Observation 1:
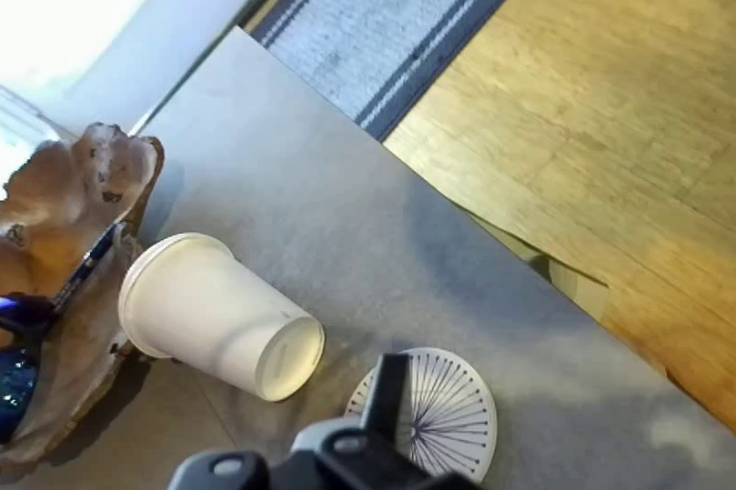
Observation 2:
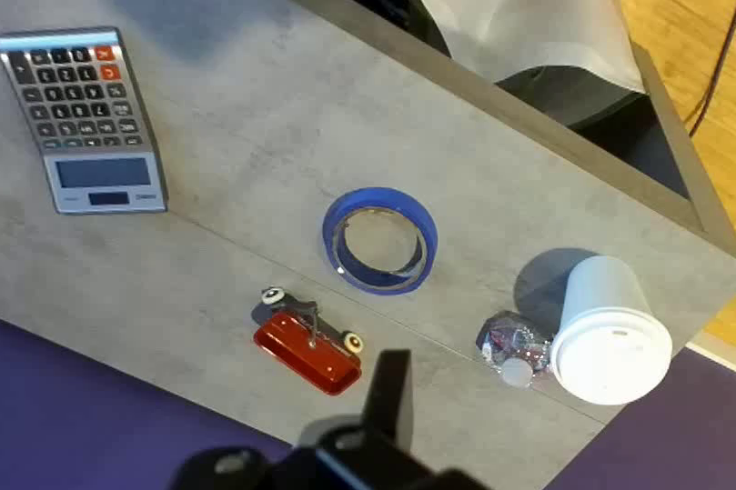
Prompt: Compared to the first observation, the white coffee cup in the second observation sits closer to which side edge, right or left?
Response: right

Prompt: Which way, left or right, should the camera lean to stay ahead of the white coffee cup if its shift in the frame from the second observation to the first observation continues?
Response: left

